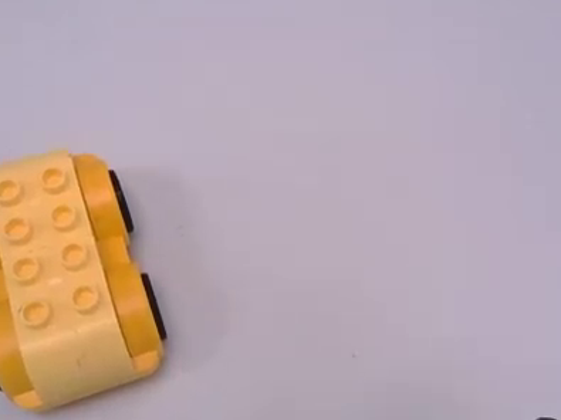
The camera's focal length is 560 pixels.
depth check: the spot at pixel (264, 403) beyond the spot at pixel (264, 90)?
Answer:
no
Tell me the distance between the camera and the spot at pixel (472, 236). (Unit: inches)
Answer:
10.0 in
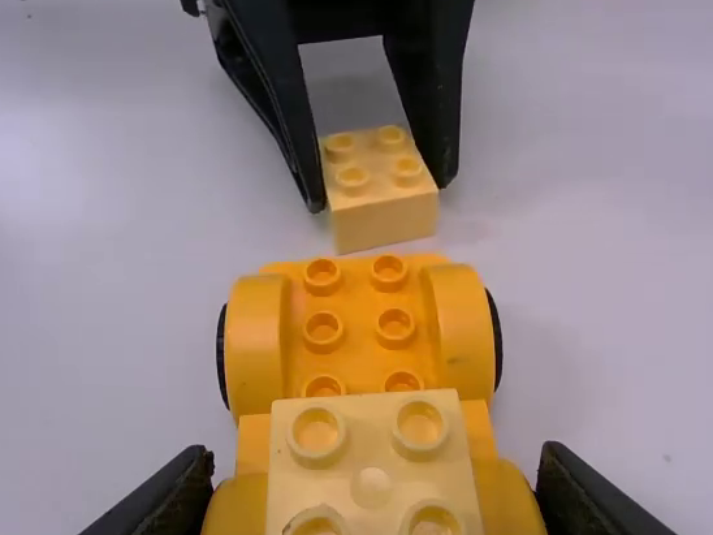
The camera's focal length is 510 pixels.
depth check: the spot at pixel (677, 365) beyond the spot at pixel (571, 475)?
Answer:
yes
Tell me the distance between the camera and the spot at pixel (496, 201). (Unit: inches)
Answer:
6.8 in
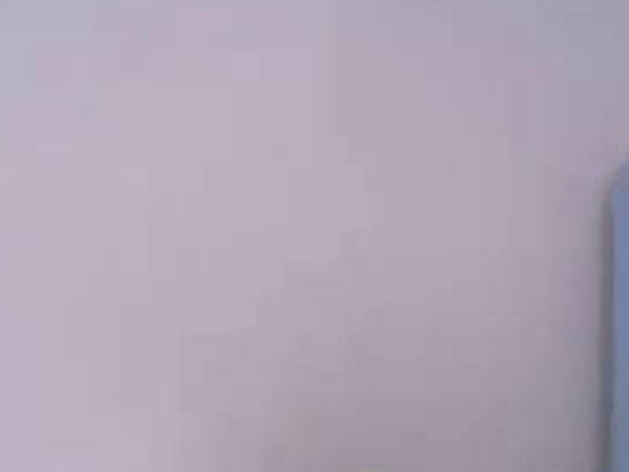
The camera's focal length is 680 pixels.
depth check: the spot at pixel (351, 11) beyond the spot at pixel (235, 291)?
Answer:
yes
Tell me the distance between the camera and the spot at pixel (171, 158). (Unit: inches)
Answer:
11.9 in
